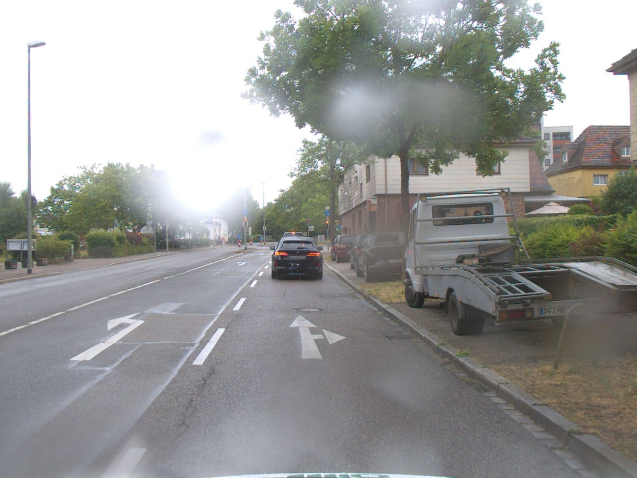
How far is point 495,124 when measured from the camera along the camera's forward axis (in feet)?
59.5

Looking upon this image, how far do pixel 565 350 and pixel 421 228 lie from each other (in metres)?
5.81

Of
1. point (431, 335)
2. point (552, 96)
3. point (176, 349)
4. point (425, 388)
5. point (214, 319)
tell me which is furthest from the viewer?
point (552, 96)

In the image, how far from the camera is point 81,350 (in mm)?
8488

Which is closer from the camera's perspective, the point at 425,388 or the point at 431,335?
the point at 425,388

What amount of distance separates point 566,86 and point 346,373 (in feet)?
38.2

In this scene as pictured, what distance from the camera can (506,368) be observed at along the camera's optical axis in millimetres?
7115

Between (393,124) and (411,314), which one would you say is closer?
(411,314)

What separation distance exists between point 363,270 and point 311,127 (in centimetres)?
620

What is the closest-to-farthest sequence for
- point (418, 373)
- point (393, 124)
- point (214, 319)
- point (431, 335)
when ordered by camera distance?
point (418, 373) < point (431, 335) < point (214, 319) < point (393, 124)

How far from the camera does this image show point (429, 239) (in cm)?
1230

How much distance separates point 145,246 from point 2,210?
67.7 ft

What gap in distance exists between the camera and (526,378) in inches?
267

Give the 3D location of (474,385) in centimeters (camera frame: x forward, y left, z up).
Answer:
(678, -164, -147)

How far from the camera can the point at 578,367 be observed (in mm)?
6650

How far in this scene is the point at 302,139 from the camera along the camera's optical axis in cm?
3998

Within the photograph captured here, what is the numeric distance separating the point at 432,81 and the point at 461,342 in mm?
7469

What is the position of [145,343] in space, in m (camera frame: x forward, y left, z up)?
(8.98, 2.42, -1.40)

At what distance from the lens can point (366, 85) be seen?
587 inches

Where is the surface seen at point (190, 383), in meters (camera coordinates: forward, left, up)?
(6.60, 1.32, -1.42)

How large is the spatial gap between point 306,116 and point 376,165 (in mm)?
23690

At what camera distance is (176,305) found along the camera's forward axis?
45.1ft

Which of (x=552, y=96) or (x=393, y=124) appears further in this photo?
(x=393, y=124)
